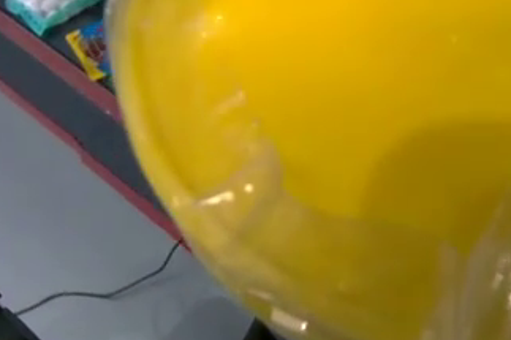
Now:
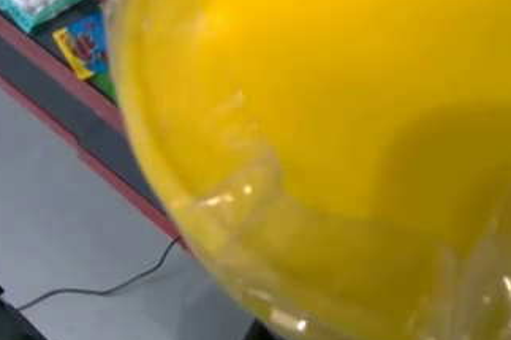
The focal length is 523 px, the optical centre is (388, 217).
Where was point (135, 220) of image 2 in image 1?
[137, 224]
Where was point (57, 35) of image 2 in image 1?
[70, 37]
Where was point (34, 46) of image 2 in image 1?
[46, 49]
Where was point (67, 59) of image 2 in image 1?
[80, 60]
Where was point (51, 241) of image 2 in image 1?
[52, 245]
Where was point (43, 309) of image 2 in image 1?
[43, 313]
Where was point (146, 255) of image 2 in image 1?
[149, 257]
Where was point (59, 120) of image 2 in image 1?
[62, 126]
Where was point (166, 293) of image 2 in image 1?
[168, 296]
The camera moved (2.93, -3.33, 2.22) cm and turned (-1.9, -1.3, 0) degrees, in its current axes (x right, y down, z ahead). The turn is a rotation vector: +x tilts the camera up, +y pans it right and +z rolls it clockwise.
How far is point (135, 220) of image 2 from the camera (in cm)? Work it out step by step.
Same point in image 1: (137, 224)
Lens distortion: small
Without the rotation = (137, 224) rotated by (1.9, 1.3, 0) degrees = (151, 207)
Parallax in x = 151 - 135 = 16 px
Pixels from centre = 151 - 388 = -237 px
Depth = (focal length * move right - pixels from centre * move ahead) / parallax = (523 * 2.93 - (-237) * 2.22) / 16 = (1532.39 - (-526.14)) / 16 = 2058.53 / 16 = 128.7 cm
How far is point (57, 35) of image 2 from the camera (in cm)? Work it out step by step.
Same point in image 1: (70, 37)
Lens distortion: small
Without the rotation = (70, 37) rotated by (1.9, 1.3, 0) degrees = (82, 20)
Parallax in x = 82 - 57 = 25 px
Pixels from centre = 82 - 388 = -306 px
Depth = (focal length * move right - pixels from centre * move ahead) / parallax = (523 * 2.93 - (-306) * 2.22) / 25 = (1532.39 - (-679.32)) / 25 = 2211.71 / 25 = 88.5 cm
